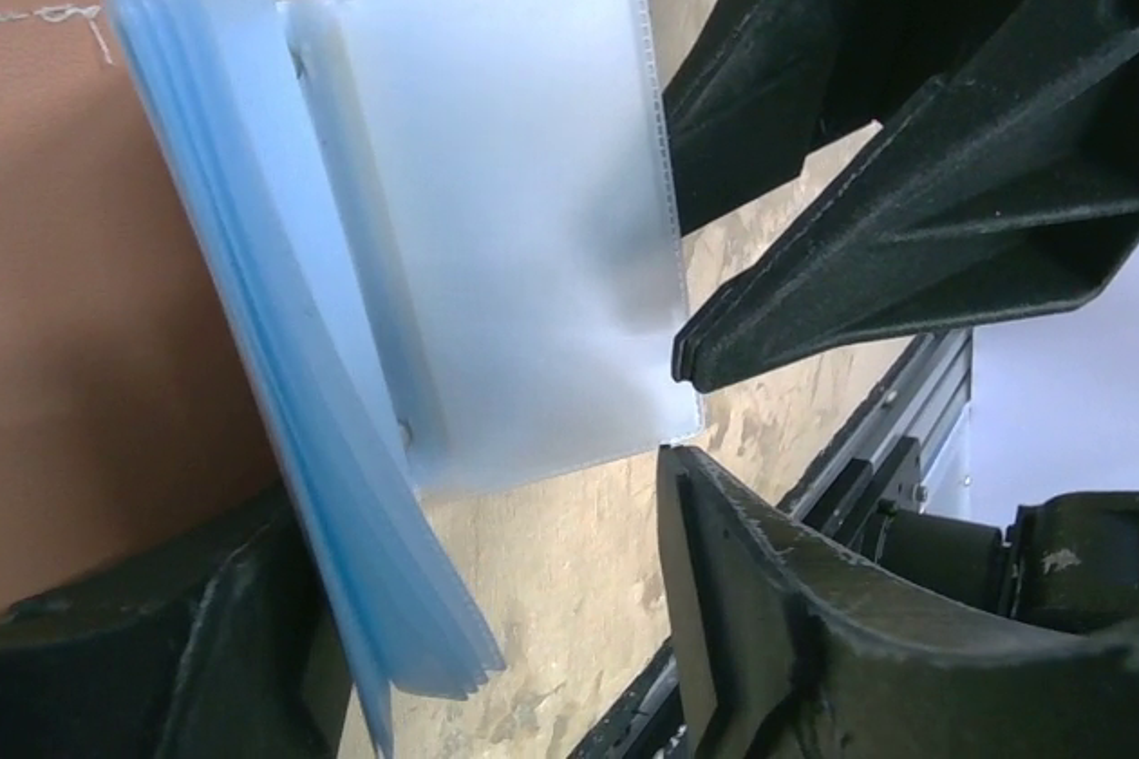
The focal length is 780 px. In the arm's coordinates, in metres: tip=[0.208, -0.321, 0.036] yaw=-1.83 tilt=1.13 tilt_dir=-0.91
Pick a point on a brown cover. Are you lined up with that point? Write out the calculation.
Brown cover: pixel (22, 432)
Going straight down, the gripper lands at: (494, 454)
Offset right in the picture ~ -0.073 m
Offset up in the picture ~ 0.011 m
Picture right, in the arm's axes = (cos(yaw), sin(yaw)) = (cos(-1.83), sin(-1.83)) = (-0.256, -0.967)
Picture up, in the arm's axes = (-sin(yaw), cos(yaw)) = (0.967, -0.256)
Move = offset right * picture right + offset up * picture up = -0.073 * (-0.256, -0.967) + 0.011 * (0.967, -0.256) = (0.029, 0.068) m
Target = tip + move = (0.208, -0.321) + (0.029, 0.068) = (0.237, -0.253) m
Distance to move = sqrt(0.029**2 + 0.068**2) = 0.074 m
Lined up (within 0.02 m)? 0.074 >= 0.02, so no
